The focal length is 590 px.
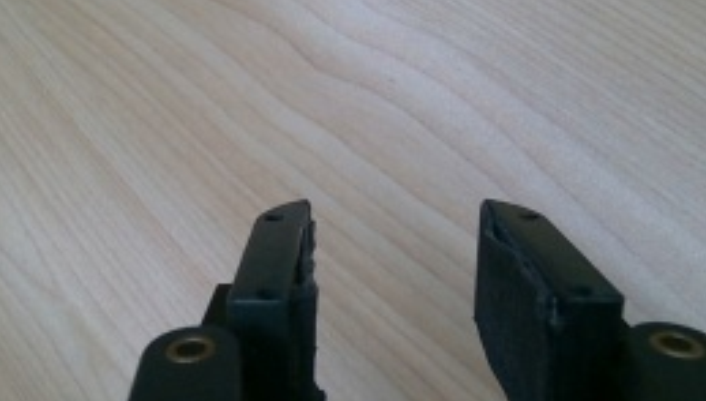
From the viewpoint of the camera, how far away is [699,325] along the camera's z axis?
0.502ft

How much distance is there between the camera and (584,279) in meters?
0.074

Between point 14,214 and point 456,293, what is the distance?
0.143 metres

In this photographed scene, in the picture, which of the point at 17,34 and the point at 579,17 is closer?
the point at 579,17

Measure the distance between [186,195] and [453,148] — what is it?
8.3 cm

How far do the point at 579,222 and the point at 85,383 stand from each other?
0.148 metres

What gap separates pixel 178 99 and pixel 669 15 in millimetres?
156

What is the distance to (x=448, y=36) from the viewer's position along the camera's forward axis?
0.617ft

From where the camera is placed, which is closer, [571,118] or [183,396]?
[183,396]

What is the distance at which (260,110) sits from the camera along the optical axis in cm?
18.9

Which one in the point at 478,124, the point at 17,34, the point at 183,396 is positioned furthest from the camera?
the point at 17,34

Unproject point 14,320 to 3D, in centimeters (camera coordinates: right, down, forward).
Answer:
(-10.4, 3.7, 17.9)

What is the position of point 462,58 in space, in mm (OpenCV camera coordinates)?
(34, -44, 185)

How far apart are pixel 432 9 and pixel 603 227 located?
0.284 feet

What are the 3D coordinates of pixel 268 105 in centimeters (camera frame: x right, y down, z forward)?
(-2.7, -3.0, 18.9)

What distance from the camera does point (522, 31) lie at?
0.608 feet

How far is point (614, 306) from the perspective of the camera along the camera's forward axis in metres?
0.070

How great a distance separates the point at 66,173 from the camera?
19.3 centimetres

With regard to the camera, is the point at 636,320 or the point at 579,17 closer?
the point at 636,320

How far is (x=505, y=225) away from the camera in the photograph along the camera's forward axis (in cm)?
9.1

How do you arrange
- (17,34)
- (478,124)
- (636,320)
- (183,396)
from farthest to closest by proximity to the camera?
(17,34) → (478,124) → (636,320) → (183,396)

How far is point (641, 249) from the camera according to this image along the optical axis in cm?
16.1
